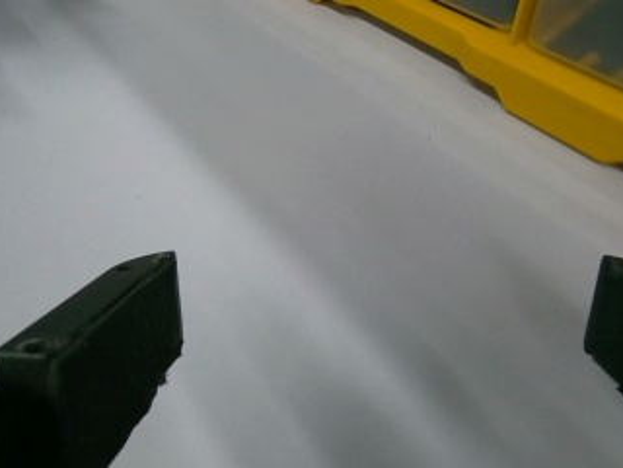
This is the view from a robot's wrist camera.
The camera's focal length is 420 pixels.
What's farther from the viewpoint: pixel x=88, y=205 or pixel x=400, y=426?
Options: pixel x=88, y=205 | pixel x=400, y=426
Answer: pixel x=88, y=205
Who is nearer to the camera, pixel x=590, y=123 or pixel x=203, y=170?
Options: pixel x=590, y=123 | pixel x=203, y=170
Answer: pixel x=590, y=123
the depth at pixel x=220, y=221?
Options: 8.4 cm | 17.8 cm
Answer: 17.8 cm
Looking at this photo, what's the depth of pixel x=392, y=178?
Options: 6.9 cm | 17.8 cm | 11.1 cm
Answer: 17.8 cm
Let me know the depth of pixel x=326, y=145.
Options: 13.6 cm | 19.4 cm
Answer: 19.4 cm
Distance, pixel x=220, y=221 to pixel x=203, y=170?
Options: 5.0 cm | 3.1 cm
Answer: 3.1 cm
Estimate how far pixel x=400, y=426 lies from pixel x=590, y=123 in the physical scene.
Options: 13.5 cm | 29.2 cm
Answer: 13.5 cm
